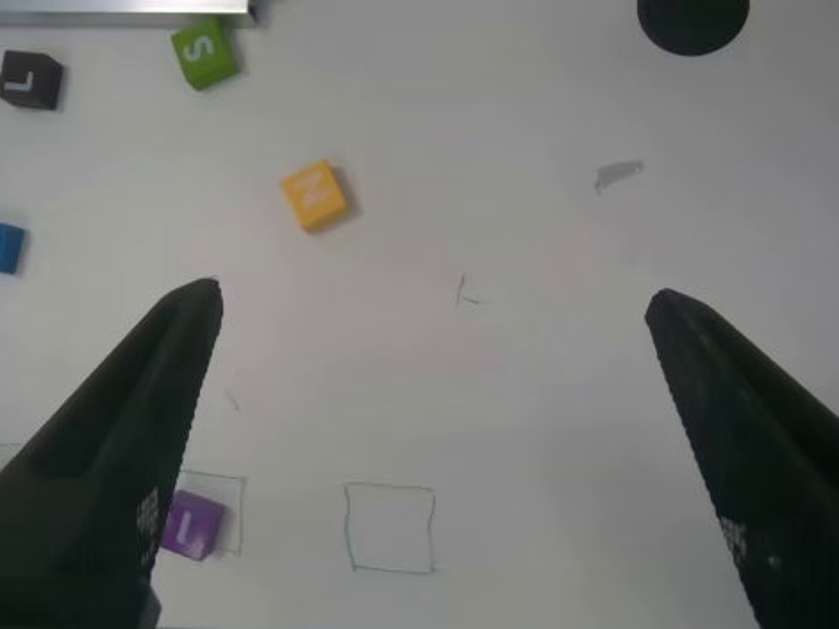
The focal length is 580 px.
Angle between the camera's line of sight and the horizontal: 84 deg
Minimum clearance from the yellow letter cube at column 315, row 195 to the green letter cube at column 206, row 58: 7.7 centimetres
